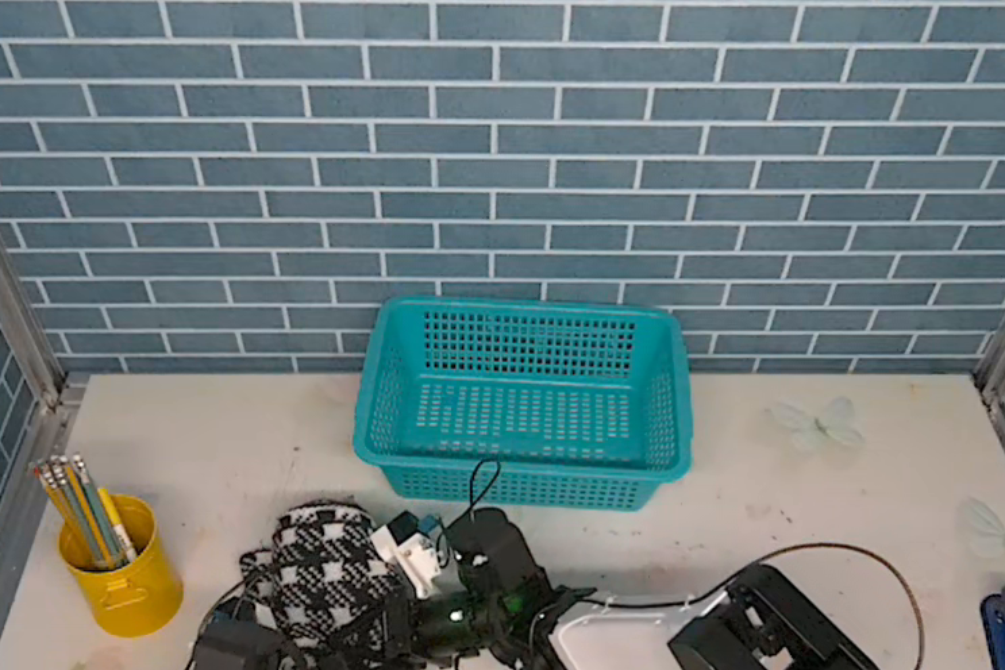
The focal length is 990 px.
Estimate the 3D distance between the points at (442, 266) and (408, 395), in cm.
16.4
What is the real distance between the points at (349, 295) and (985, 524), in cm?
76.6
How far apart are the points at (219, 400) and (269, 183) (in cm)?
29.4
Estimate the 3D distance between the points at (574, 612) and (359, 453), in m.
0.331
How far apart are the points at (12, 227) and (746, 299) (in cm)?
83.6
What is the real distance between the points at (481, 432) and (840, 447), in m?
0.425
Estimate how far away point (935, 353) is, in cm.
124.8
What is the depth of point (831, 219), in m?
1.096
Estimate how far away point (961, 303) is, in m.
1.191
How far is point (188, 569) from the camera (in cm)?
106.1
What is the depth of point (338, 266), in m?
1.142
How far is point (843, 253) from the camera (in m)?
1.132
